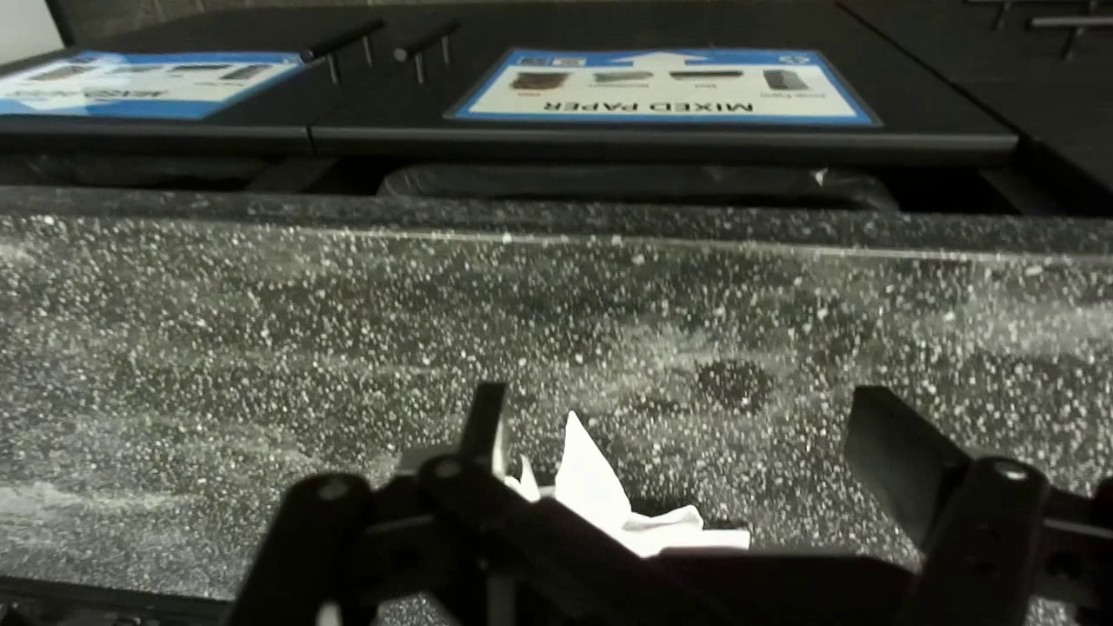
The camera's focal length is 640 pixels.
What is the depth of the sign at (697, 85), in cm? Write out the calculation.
Physical size: about 28.7 cm
Edges: (482, 83), (847, 87)
Size in pixels = sqrt((847 - 482)^2 + (87 - 83)^2) = 365 px
Distance from the camera = focal length * physical size / size in pixels = 640 * 28.7 / 365 = 50.3 cm
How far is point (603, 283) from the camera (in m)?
0.270
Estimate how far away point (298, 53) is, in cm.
66.2
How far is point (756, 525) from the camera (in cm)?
33.8
